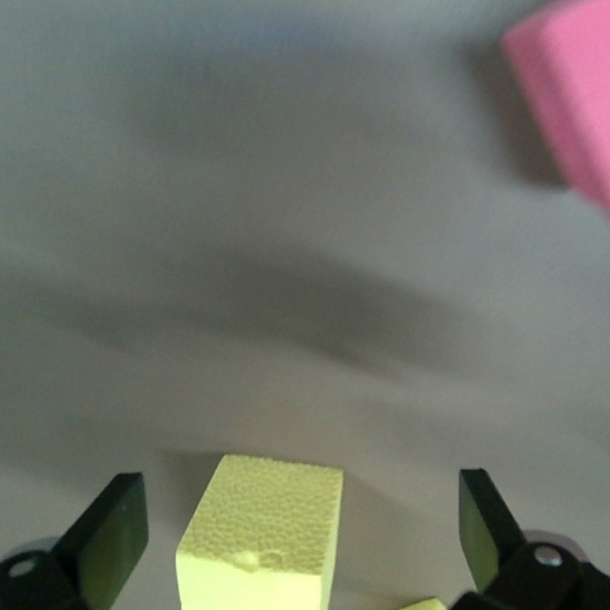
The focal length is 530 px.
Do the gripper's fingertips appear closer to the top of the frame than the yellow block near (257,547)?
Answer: yep
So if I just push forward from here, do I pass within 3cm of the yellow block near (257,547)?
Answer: nope
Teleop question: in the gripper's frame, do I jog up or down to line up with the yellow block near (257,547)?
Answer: down
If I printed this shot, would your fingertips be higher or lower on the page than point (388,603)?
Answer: higher
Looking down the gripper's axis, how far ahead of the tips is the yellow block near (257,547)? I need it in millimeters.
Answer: 43mm
